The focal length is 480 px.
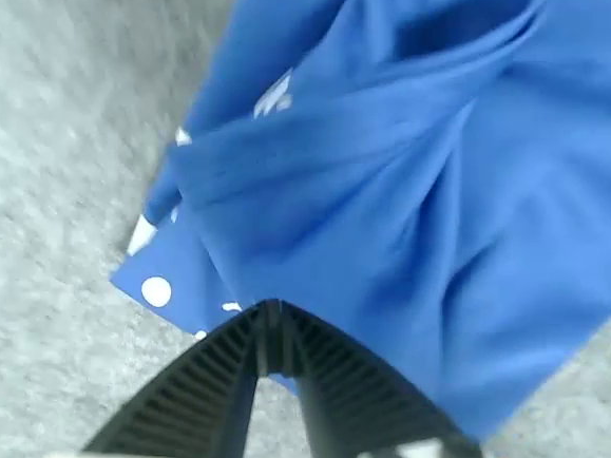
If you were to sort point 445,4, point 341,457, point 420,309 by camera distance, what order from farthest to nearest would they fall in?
point 420,309 > point 445,4 > point 341,457

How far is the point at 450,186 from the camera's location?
0.501 feet

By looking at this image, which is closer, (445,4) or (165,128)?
(445,4)

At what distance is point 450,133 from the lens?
5.85 inches

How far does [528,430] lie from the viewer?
0.665ft

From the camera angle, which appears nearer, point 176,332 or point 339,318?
point 339,318

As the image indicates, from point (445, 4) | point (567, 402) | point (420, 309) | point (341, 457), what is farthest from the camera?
point (567, 402)

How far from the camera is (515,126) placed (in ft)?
0.491

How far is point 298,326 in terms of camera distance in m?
0.118

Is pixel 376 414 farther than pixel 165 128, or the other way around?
pixel 165 128

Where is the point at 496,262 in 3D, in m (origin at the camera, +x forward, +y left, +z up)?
(0.158, -0.064, -0.011)

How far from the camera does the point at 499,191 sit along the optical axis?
0.499ft

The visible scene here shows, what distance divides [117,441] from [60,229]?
0.133 meters

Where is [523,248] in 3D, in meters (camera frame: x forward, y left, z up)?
(0.157, -0.072, -0.006)

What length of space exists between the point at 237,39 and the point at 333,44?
31 millimetres

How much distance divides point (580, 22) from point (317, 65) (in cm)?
7.9

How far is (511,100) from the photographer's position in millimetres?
149

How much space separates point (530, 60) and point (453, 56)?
1.10 inches

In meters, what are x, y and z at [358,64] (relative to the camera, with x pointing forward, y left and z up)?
(0.144, -0.016, 0.050)

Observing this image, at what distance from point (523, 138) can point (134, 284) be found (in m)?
0.143

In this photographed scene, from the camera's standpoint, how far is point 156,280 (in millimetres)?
175

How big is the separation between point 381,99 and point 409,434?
0.311ft

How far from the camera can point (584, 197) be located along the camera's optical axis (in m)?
0.153
